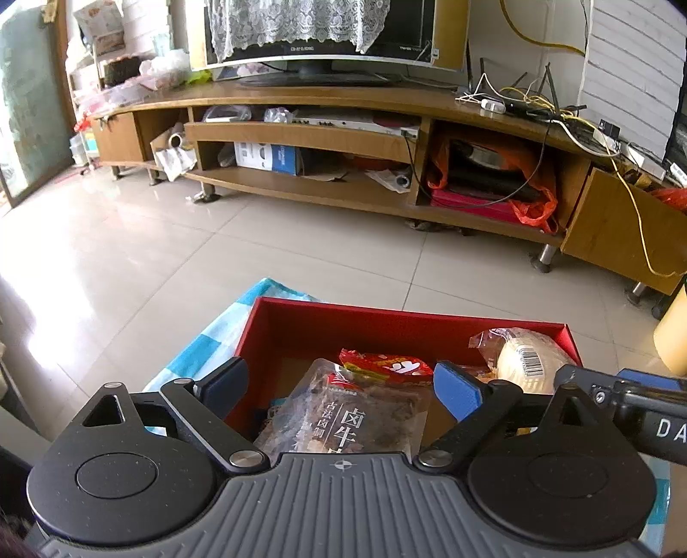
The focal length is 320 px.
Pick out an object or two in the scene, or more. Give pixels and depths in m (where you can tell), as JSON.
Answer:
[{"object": "red snack bag", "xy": [386, 365]}, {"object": "long wooden TV stand", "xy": [343, 141], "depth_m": 0.688}, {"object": "red box", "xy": [386, 319], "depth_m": 0.257}]

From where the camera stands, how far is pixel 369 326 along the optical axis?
263 millimetres

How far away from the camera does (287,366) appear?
28.9 centimetres

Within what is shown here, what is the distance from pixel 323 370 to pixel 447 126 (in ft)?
2.310

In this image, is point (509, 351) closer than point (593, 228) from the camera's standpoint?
Yes

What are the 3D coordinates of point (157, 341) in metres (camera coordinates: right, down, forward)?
(-0.420, 0.113, 0.636)

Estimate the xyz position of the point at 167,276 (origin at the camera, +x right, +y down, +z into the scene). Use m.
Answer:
(-0.478, -0.041, 0.785)

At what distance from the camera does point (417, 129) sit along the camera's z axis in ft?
2.104

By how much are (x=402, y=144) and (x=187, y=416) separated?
2.238 ft

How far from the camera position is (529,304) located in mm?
716

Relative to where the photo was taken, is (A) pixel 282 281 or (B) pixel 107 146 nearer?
(A) pixel 282 281

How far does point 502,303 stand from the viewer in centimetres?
72.1

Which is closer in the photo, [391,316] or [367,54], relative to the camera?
[391,316]

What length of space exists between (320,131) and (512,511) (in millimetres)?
776

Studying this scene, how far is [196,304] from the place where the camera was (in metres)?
0.715

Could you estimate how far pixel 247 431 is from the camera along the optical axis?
0.719 ft

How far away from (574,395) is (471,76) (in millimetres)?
916

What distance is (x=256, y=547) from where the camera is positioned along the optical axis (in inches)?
1.44
